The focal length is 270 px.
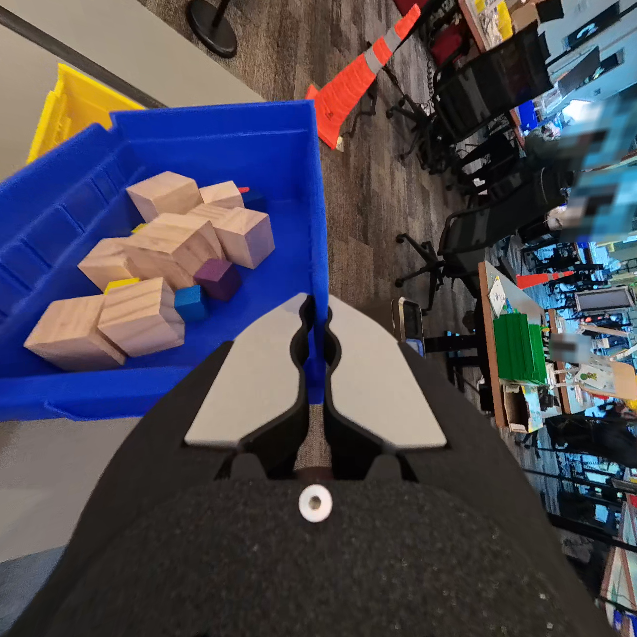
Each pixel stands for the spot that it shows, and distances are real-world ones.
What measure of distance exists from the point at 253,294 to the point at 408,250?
7.368 feet

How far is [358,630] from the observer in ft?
0.120

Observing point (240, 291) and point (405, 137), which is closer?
point (240, 291)

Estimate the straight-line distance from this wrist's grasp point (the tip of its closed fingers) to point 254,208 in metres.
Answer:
0.218

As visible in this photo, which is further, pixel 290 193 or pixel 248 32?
pixel 248 32

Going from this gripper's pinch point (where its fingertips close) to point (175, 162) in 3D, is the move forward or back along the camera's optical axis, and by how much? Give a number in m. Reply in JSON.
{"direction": "forward", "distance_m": 0.156}

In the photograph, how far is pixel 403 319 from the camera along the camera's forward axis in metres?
1.409

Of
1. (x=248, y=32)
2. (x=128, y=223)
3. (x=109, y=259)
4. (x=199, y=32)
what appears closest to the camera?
(x=109, y=259)

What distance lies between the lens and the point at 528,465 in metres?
3.397

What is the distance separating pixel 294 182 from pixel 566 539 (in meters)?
5.168

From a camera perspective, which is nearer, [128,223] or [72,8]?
[128,223]

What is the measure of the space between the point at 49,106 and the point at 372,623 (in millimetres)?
420

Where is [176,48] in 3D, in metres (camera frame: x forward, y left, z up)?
(0.454, 0.242, 0.459)

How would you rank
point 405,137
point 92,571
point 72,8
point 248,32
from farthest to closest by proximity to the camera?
1. point 405,137
2. point 248,32
3. point 72,8
4. point 92,571

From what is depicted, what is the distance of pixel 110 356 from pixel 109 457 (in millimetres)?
219

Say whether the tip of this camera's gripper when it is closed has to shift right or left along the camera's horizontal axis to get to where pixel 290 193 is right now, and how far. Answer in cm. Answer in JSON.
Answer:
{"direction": "left", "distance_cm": 3.4}

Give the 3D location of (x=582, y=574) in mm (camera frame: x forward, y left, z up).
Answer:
(2094, -2071, -2003)

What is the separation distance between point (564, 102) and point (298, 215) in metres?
4.417

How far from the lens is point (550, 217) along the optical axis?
10.482 feet

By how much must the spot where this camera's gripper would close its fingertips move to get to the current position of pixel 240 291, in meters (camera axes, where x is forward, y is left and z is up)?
(0.094, 0.069, 0.014)

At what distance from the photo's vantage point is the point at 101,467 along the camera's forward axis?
311 millimetres

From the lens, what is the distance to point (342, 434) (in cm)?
7.0

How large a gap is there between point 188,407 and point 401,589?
5.9 centimetres

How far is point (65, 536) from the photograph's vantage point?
284 mm

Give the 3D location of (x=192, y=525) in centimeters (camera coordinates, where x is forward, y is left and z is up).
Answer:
(4.6, 2.2, -3.6)

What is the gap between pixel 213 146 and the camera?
11.48 inches

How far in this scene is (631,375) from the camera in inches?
61.78
